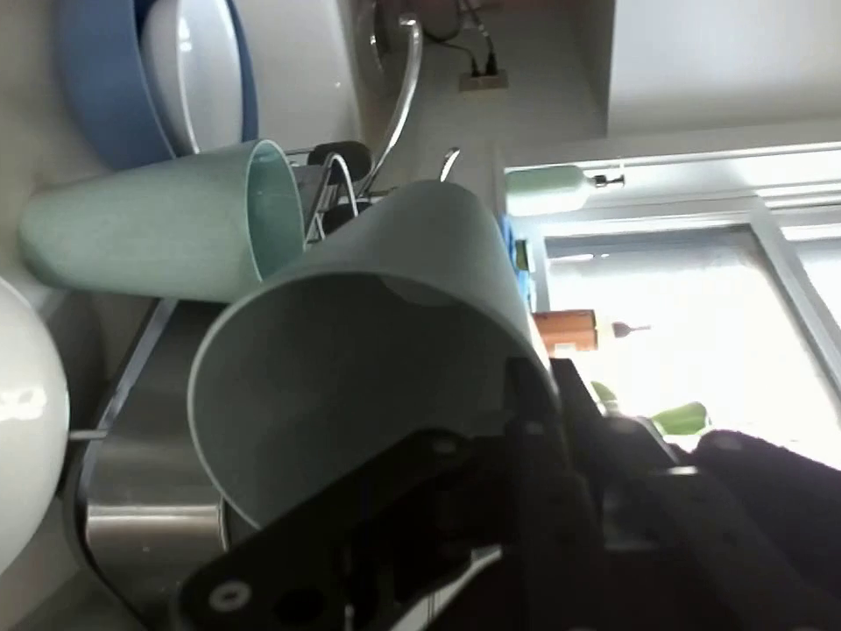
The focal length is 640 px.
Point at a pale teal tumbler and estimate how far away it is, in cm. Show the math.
Location: (178, 229)
Edges: (32, 269), (300, 208)
Size in pixels = √((300 - 32)² + (269 - 208)²) = 275 px
True size ≈ 14.5 cm
Distance from the camera = focal length · true size / size in pixels = 640 · 14.5 / 275 = 33.7 cm
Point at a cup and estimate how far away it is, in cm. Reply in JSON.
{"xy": [353, 358], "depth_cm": 21.6}
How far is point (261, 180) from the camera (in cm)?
37.1
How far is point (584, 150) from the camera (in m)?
1.24
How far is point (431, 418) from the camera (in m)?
0.21
